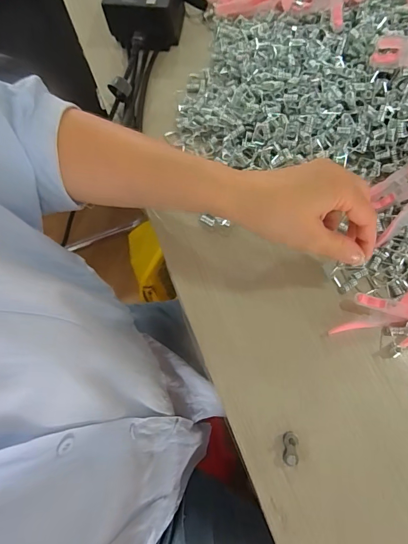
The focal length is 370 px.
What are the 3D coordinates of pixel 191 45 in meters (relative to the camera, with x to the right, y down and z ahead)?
(-0.011, -0.266, 0.453)

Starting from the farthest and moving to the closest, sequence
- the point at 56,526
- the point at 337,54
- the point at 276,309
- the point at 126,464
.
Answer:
the point at 337,54 > the point at 276,309 > the point at 126,464 > the point at 56,526

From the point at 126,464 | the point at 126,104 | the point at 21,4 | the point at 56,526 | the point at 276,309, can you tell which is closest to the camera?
the point at 56,526

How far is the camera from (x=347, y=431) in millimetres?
286

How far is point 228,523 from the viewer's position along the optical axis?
0.448m

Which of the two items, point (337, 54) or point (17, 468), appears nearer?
point (17, 468)

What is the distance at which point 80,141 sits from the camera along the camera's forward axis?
0.298m

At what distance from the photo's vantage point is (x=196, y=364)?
0.475 m

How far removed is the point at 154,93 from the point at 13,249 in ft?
0.792

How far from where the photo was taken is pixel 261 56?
39.5 centimetres

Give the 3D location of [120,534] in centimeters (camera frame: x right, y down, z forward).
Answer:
(-5.3, 17.2, 23.8)

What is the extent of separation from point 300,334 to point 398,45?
0.280 m

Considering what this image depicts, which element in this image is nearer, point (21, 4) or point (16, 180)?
point (16, 180)

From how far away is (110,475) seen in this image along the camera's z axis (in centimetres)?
24.5

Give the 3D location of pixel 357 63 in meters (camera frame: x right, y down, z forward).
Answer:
(0.153, -0.203, 0.359)

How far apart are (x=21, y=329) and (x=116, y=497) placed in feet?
0.415

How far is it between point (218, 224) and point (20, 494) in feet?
0.838

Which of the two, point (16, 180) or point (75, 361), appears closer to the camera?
point (75, 361)

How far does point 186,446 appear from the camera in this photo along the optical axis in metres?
0.401

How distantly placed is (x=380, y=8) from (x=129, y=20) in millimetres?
263

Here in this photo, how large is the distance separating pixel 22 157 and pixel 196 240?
0.154 metres

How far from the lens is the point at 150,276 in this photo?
111.9 cm

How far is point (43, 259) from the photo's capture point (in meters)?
0.322
